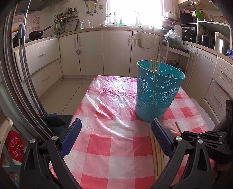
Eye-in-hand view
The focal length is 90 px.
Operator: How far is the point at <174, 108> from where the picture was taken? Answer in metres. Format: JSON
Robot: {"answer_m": 0.299}
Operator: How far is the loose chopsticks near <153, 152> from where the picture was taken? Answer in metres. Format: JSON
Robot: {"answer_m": 0.171}
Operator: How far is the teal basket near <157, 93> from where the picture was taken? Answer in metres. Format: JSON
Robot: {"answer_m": 0.183}
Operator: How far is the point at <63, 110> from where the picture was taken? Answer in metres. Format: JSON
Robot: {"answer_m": 0.824}
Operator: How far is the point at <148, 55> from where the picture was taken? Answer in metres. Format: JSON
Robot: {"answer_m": 1.040}
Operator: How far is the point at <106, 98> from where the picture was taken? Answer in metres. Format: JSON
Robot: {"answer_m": 0.339}
